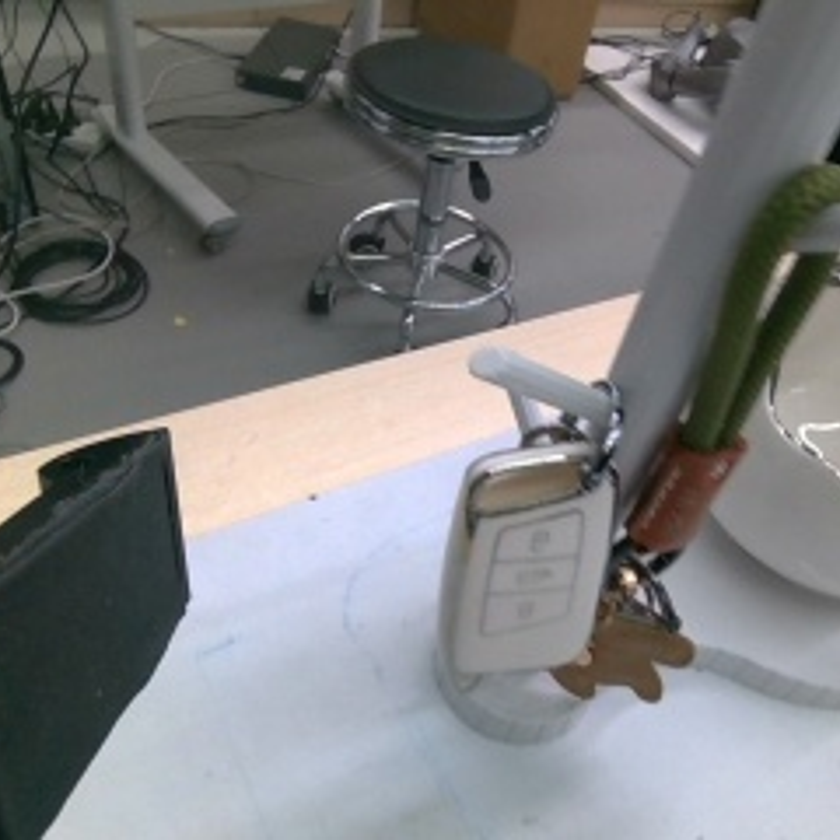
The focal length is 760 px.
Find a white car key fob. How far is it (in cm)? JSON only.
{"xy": [533, 512], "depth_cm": 16.9}
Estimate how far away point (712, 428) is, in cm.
16.2
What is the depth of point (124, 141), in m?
1.553
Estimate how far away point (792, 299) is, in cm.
14.4
